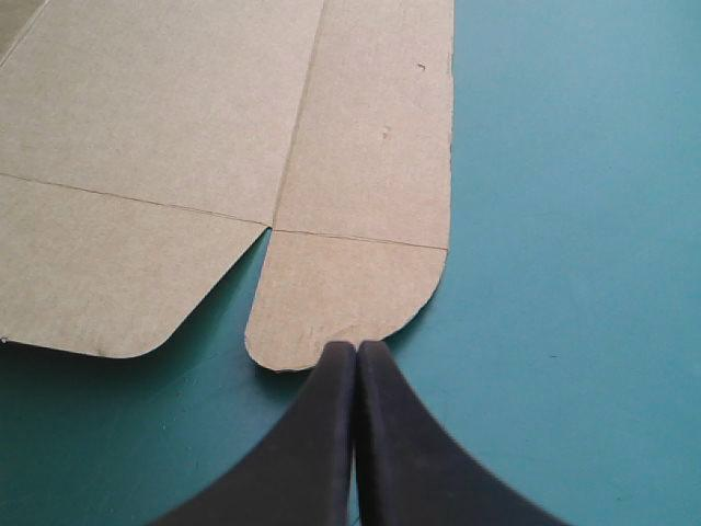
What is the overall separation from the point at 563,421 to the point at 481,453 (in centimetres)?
4.1

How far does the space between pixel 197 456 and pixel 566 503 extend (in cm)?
15.3

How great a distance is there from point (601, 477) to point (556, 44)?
11.72 inches

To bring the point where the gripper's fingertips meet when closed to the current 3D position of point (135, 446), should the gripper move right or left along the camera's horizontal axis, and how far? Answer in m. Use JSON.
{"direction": "left", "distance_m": 0.093}

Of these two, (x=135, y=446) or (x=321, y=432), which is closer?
(x=321, y=432)

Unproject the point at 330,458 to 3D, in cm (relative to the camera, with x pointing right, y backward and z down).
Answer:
(-0.3, -7.4, 3.0)

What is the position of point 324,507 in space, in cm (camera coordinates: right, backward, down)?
(-0.3, -6.2, 3.1)

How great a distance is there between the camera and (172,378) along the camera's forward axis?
0.828 ft

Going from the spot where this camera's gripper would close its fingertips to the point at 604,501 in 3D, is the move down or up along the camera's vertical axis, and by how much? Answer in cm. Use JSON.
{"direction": "down", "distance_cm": 7.5}

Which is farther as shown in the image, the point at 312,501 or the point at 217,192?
the point at 217,192

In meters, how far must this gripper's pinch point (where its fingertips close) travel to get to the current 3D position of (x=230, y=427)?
0.138

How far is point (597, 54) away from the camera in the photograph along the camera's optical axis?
1.283 feet

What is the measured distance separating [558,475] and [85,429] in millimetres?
202

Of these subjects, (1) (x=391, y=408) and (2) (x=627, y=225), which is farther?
(2) (x=627, y=225)

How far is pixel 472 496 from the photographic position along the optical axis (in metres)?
0.065

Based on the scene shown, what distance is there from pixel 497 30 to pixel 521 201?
0.533 feet

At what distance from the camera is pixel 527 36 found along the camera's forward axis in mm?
401

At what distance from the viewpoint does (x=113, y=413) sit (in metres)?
0.243

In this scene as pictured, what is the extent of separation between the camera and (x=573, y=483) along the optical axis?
22.5 cm

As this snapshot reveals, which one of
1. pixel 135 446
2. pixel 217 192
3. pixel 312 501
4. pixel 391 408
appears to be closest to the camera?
pixel 312 501

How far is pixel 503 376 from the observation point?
25.0cm

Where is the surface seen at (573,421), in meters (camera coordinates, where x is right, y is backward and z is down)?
(0.098, -0.240, 0.081)

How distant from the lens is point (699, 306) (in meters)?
0.276

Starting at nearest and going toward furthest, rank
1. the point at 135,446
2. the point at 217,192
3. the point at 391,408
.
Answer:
the point at 391,408
the point at 135,446
the point at 217,192

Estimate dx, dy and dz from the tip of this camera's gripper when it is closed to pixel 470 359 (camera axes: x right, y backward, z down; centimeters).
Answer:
(5.6, -13.2, 2.5)

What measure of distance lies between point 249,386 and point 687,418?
0.197m

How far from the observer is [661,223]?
1.002ft
